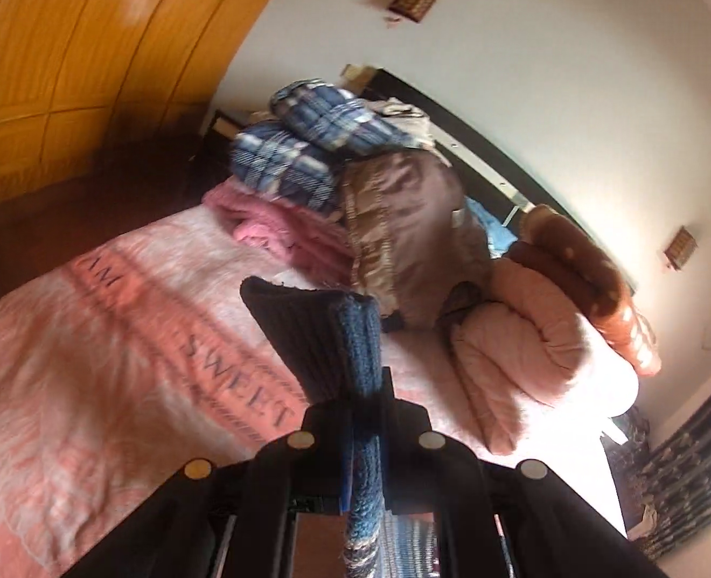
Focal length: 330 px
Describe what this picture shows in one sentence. A black gripper holds a dark blue knitted item above a bed with a pink sheet, where folded quilts, blankets and clothes are piled near the headboard.
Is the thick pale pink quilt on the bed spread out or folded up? Folded up
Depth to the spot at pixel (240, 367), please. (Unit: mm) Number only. 461
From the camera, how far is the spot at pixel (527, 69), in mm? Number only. 1283
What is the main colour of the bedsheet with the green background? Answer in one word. Pink
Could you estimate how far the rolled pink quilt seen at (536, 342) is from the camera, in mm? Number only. 615
